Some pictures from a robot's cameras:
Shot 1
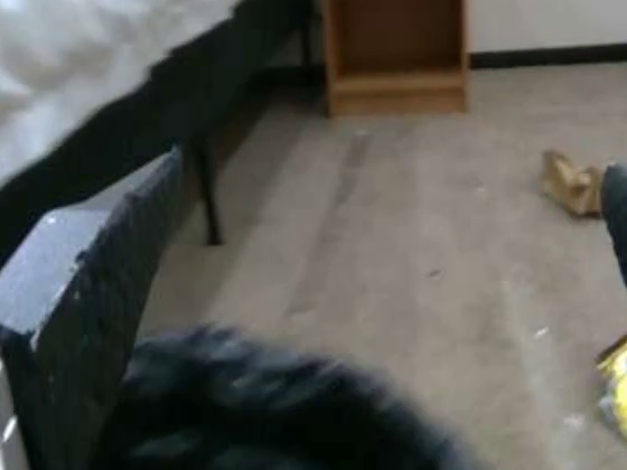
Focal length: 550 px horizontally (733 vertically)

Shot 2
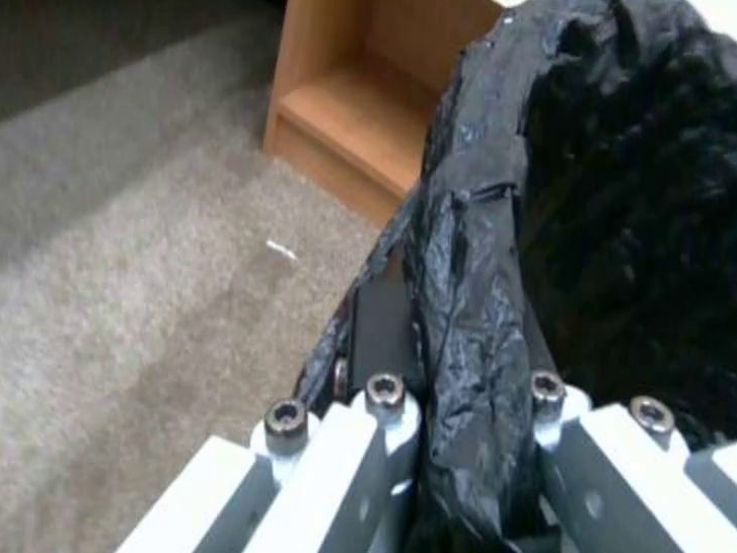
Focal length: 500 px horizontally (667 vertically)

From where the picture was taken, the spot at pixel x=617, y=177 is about 8 in away.
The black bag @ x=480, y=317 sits 4 in from the camera.
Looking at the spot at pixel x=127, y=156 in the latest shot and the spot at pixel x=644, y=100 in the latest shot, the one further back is the spot at pixel x=127, y=156 in the latest shot.
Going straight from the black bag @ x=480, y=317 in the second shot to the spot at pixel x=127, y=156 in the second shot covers 25 in.
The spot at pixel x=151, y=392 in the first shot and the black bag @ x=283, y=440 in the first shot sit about 3 in from each other.
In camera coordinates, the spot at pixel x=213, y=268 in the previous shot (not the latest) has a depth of 40 in.
